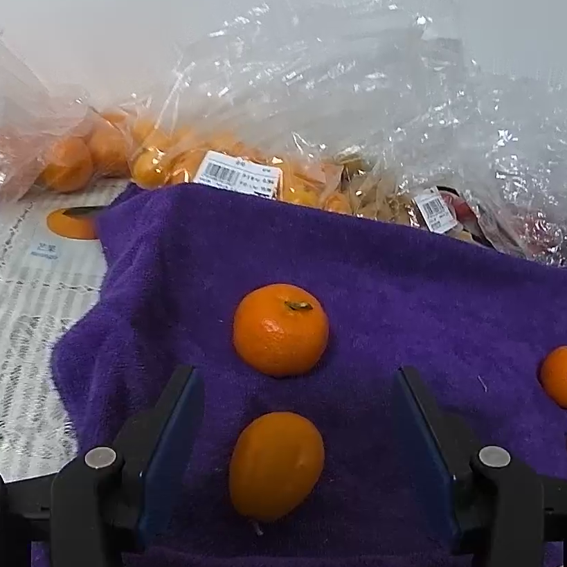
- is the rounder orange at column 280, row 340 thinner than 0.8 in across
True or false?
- False
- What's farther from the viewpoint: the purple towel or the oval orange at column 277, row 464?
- Farther: the purple towel
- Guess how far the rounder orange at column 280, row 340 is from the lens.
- 6.9 in from the camera.
